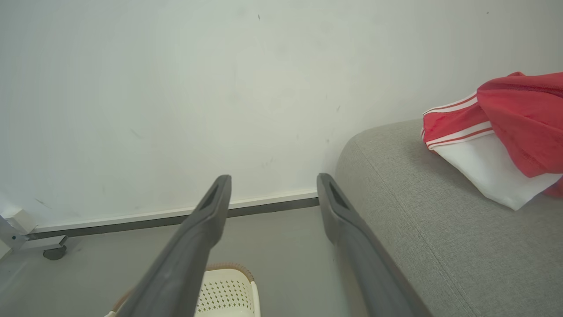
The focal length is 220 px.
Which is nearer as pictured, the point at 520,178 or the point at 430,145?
the point at 520,178

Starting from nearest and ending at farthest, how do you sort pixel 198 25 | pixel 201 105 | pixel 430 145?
pixel 430 145, pixel 198 25, pixel 201 105

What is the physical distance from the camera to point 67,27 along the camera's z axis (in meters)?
0.47

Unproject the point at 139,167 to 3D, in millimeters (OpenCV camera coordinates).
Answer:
(-446, -28, 668)

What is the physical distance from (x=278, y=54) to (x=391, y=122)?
36.8cm

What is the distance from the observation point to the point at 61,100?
0.56 metres

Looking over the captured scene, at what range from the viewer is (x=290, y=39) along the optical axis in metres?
0.51

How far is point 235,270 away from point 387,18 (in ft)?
2.20

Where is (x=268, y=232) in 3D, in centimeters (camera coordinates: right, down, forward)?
(-4.3, 18.5, 71.2)

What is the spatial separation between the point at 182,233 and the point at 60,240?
0.96m

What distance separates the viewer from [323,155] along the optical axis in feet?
2.20

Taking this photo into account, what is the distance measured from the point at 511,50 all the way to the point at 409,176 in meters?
0.54

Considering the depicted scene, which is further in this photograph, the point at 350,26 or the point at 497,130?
the point at 350,26

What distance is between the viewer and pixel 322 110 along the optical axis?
59.9 centimetres

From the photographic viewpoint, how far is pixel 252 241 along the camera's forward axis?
687mm

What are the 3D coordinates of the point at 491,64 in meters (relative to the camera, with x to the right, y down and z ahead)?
(0.554, -0.295, 0.541)

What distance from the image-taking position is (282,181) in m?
0.71

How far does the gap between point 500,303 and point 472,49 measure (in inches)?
24.47

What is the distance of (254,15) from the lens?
48.1 centimetres

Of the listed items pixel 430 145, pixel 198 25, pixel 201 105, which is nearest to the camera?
pixel 430 145

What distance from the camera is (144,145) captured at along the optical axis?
632mm

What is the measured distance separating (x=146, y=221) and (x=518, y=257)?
0.93 metres
